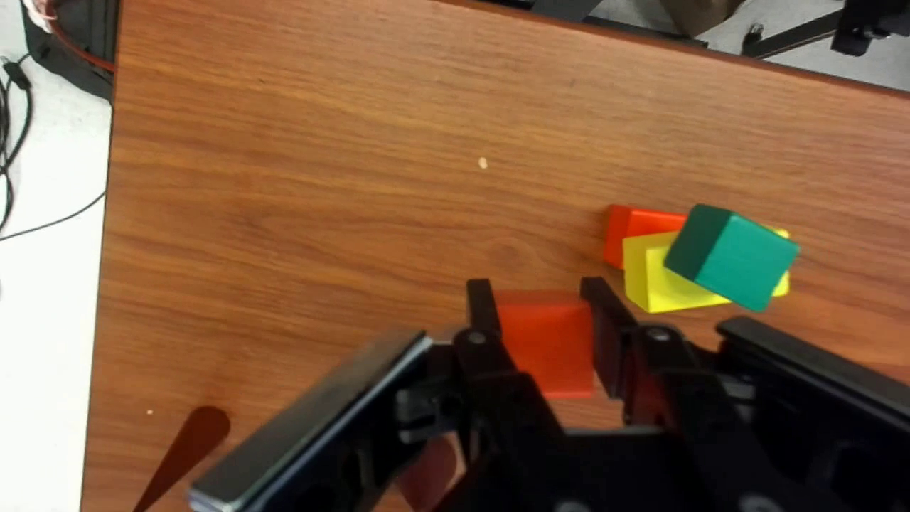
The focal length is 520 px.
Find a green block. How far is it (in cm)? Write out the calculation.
Location: (746, 259)
Endpoints: (713, 292), (749, 219)
Span in the image = √((749 - 713)² + (292 - 219)²) = 81 px
True span ≈ 2.8 cm
Depth = focal length × true span / span in the image = 520 × 2.8 / 81 = 18.0 cm
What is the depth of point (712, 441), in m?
0.085
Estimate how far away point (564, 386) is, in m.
0.157
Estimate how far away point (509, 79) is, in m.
0.270
